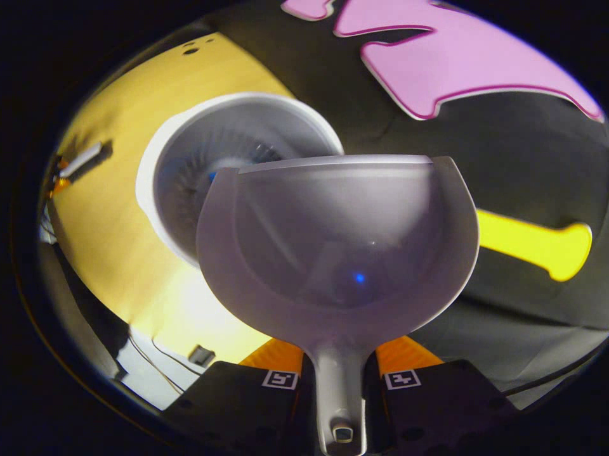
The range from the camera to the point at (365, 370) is 7.2 cm.
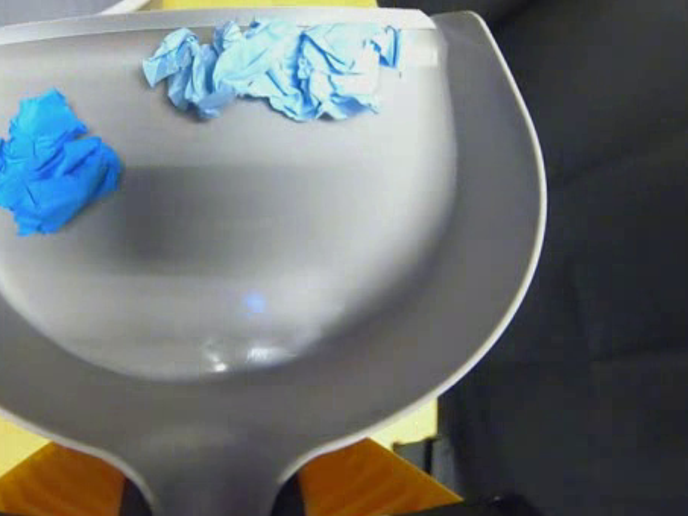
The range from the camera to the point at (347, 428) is 11.8 cm.
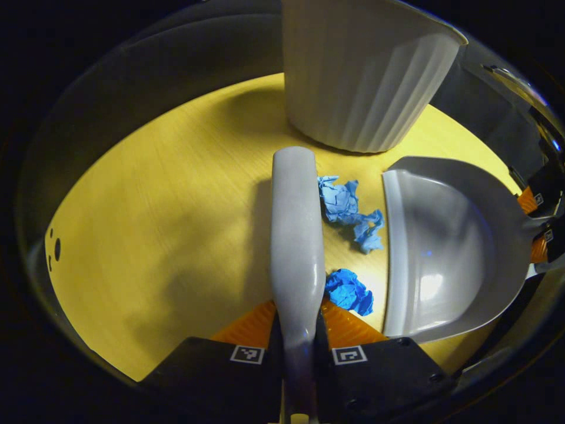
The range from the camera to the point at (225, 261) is 16.7 cm.
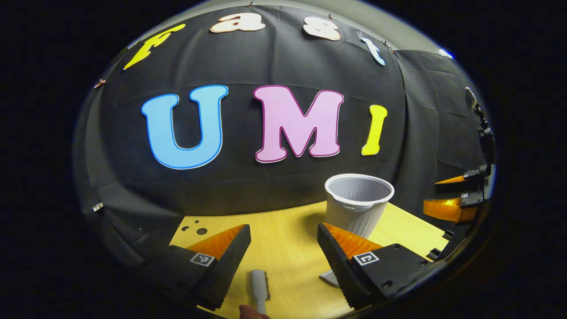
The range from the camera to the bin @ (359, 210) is 30.8 cm.
